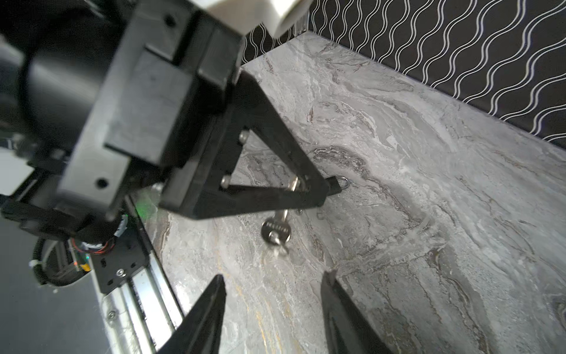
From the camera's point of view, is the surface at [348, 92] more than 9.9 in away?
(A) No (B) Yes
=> B
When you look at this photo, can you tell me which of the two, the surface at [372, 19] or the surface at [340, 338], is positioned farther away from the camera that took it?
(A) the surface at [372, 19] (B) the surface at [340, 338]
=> A
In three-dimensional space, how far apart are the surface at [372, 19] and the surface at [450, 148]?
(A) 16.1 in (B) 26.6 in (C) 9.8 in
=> A
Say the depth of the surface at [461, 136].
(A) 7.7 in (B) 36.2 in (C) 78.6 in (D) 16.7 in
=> D
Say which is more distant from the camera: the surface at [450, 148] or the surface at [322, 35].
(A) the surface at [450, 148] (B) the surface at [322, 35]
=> B
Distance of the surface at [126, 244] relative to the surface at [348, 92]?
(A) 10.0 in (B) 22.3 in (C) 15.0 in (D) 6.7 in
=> B
